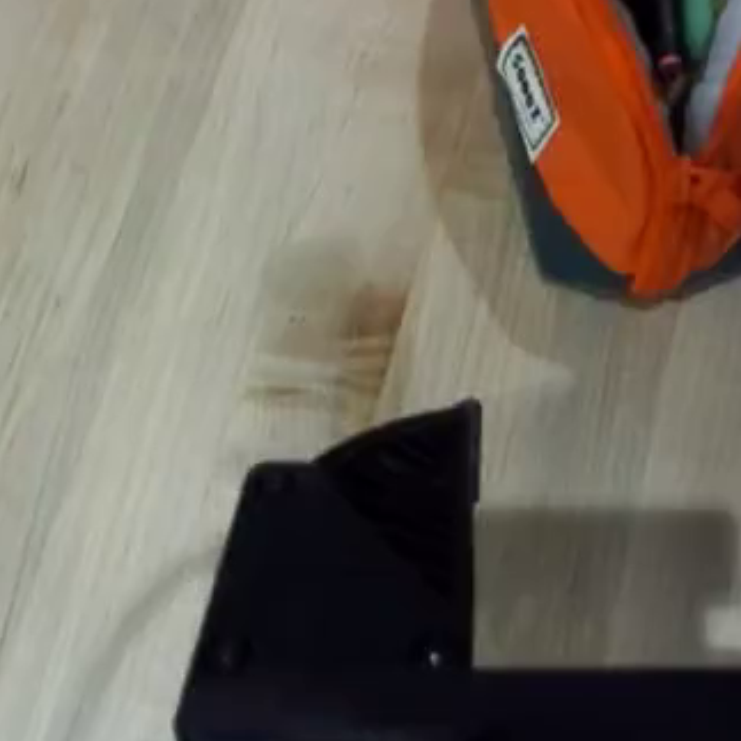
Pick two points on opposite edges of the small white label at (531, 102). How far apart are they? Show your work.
Real span ~ 3.6 cm
Edge pixels: (509, 40), (547, 146)
Span in pixels = sqrt((547 - 509)**2 + (146 - 40)**2) = 113 px
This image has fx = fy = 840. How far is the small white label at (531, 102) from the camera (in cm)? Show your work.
Depth = focal length * real span / span in pixels = 840 * 3.6 / 113 = 26.8 cm
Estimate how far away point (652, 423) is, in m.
0.280
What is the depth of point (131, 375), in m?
0.284
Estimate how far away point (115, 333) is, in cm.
28.8
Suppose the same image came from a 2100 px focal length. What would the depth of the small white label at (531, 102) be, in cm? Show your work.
Depth = focal length * real span / span in pixels = 2100 * 3.6 / 113 = 66.9 cm
